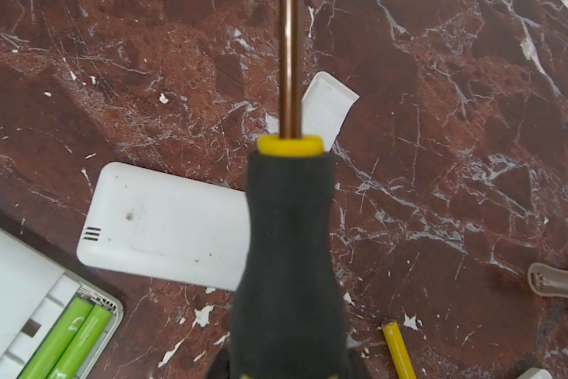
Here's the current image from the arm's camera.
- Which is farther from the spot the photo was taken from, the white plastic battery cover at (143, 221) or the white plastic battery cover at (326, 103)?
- The white plastic battery cover at (326, 103).
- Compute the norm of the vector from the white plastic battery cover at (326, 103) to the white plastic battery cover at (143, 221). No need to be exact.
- 6 in.
